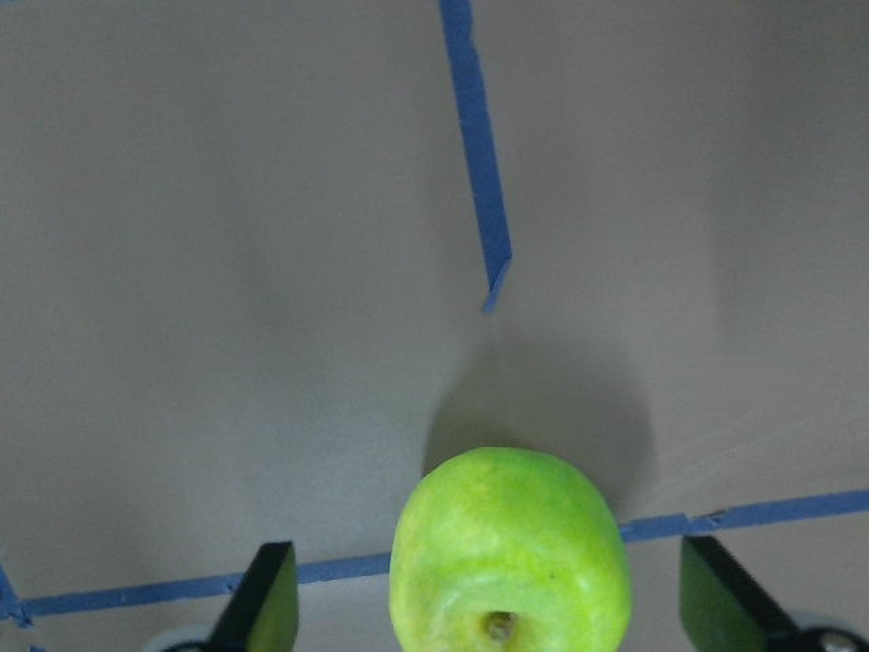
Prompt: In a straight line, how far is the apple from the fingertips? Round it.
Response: About 1 in

